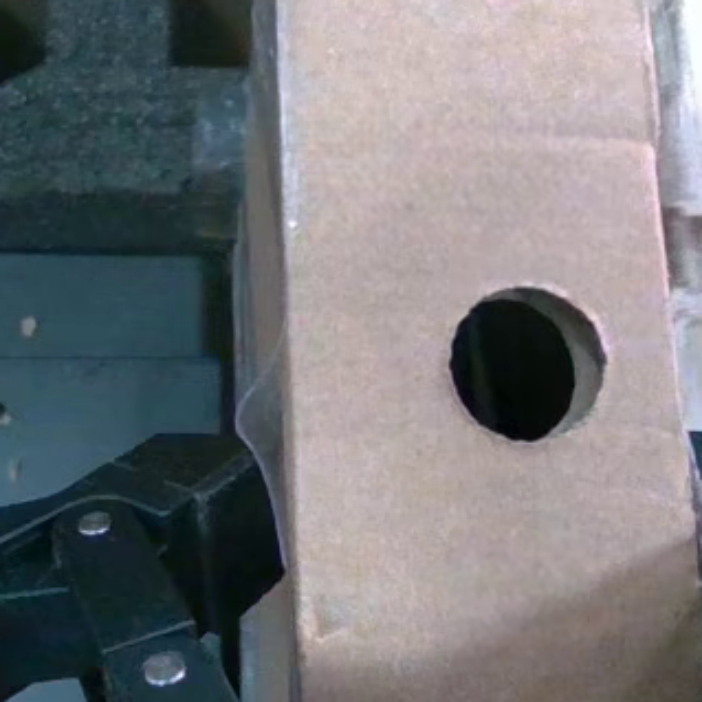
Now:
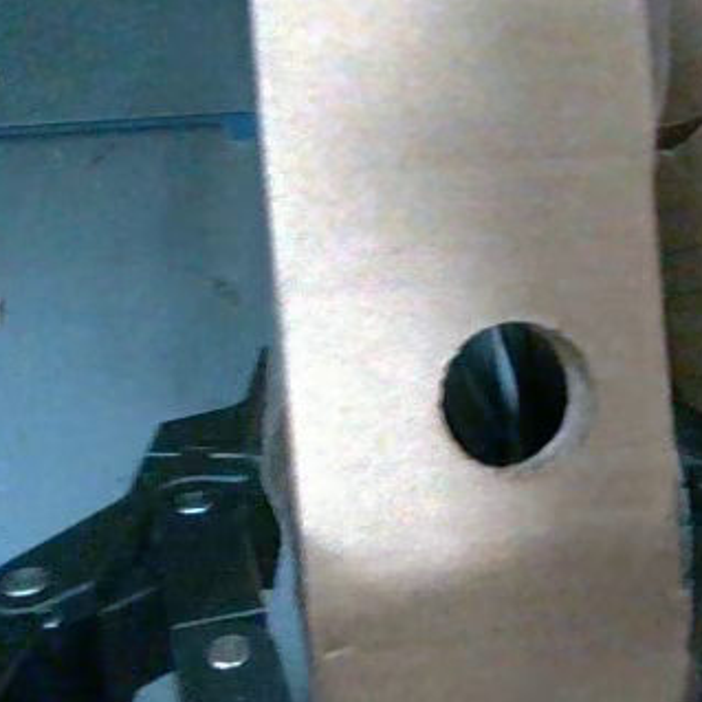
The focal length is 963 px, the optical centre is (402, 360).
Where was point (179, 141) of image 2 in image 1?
[150, 367]
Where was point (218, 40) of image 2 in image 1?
[182, 309]
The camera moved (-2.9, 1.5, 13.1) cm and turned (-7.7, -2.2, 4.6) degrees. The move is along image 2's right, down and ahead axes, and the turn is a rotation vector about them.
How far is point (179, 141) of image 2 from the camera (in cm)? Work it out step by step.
Match in image 1: (150, 367)
Lens distortion: small
With the camera's turn undone = (150, 367) rotated by (7.7, 2.2, -4.6) degrees = (184, 256)
Parallax in y = 256 - 141 = 115 px
Pixels from centre = 256 - 360 = -104 px
Depth = (focal length · move down - pixels from centre · move ahead) / parallax = (963 · 1.5 - (-104) · 13.1) / 115 = (1444.5 - (-1362.4)) / 115 = 2806.9 / 115 = 24.4 cm
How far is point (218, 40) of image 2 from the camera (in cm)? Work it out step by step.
Match in image 1: (182, 309)
Lens distortion: small
With the camera's turn undone = (182, 309) rotated by (7.7, 2.2, -4.6) degrees = (209, 195)
Parallax in y = 195 - 40 = 155 px
Pixels from centre = 195 - 360 = -165 px
Depth = (focal length · move down - pixels from centre · move ahead) / parallax = (963 · 1.5 - (-165) · 13.1) / 155 = (1444.5 - (-2161.5)) / 155 = 3606 / 155 = 23.3 cm
